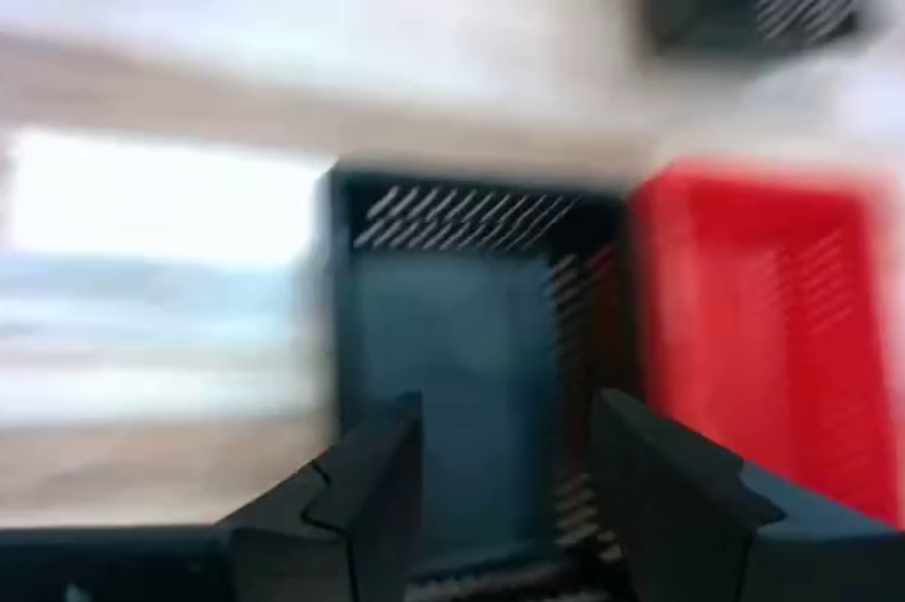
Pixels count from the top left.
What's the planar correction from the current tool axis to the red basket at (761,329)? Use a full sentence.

It's 14 cm to the right and 4 cm down in the gripper's frame.

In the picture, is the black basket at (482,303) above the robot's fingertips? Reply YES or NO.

YES.

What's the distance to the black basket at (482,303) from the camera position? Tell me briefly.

24 cm or so.

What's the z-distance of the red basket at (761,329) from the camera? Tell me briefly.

About 28 cm from the camera.

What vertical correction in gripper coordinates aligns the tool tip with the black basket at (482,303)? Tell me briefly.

Go 2 cm down.

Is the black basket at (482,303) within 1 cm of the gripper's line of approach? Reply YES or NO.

NO

